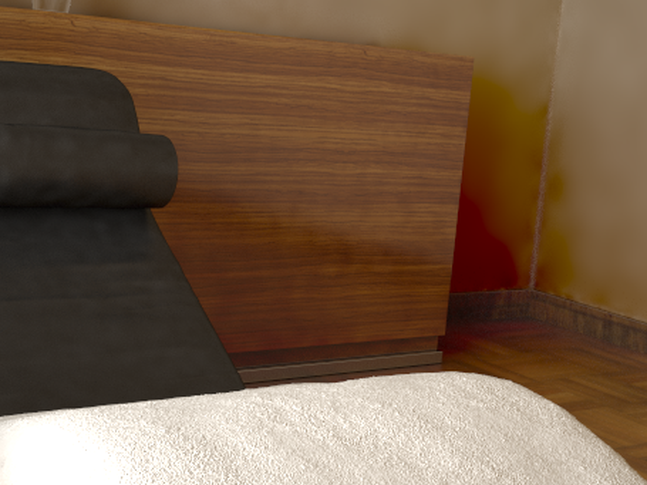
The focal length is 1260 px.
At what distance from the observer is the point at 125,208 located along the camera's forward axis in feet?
7.28

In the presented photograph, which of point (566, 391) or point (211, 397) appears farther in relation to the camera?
point (566, 391)

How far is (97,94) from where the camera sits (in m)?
2.30

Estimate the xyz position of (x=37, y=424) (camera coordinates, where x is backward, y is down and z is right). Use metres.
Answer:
(-1.31, 0.18, -0.28)

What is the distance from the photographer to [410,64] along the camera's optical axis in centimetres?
344

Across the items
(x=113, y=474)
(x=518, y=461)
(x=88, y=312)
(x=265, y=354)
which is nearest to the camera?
(x=113, y=474)

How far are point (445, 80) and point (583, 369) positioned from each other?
98cm

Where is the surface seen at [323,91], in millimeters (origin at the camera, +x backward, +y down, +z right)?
(-3288, -395, -1)

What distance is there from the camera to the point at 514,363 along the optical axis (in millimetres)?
3802

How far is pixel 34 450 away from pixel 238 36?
198 cm

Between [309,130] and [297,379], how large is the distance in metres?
0.66

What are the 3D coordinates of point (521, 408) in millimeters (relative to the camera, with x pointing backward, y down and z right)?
(-1451, 187, 225)

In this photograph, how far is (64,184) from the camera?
2095mm

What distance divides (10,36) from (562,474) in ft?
6.07

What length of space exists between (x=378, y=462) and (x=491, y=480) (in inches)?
4.7

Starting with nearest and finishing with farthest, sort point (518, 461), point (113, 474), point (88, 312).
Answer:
point (113, 474) → point (518, 461) → point (88, 312)

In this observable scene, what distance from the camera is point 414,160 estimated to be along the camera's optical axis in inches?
138

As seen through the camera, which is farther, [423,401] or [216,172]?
[216,172]

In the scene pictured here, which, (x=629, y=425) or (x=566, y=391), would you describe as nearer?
(x=629, y=425)

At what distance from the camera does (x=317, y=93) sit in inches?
129

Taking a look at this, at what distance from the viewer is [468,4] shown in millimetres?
4097

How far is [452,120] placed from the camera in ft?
11.7

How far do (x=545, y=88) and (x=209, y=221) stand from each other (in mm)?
1681
